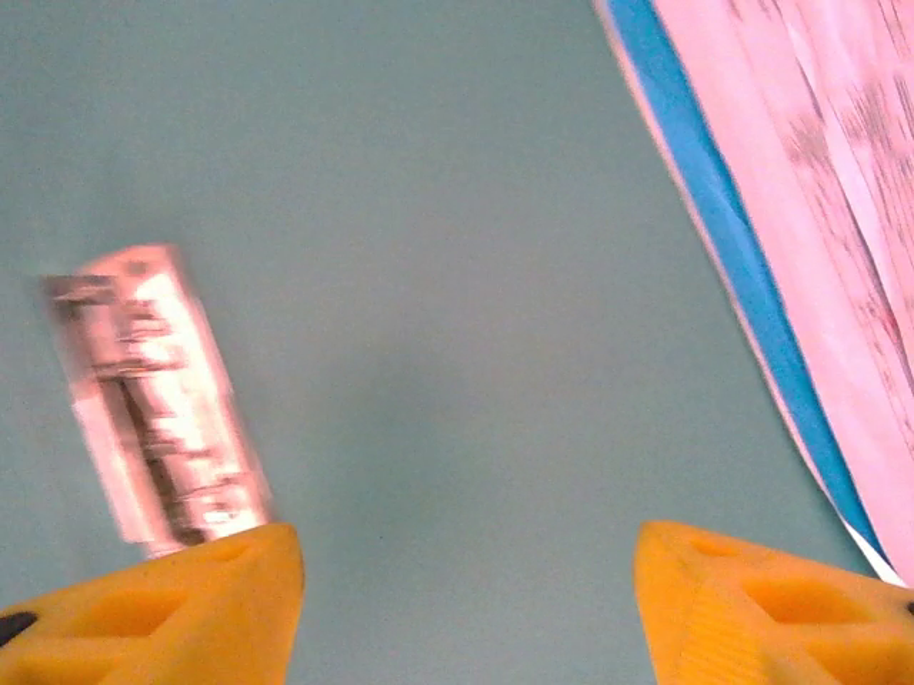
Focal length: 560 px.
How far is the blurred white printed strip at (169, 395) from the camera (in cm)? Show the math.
Real size: about 4.3 cm
Endpoints: (81, 428), (226, 375)
Apparent size = sqrt((226 - 81)^2 + (428 - 375)^2) = 154 px
Distance = focal length * real size / apparent size = 560 * 4.3 / 154 = 15.6 cm
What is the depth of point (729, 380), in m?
0.194
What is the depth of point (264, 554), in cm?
8.0
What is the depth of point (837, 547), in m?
0.196
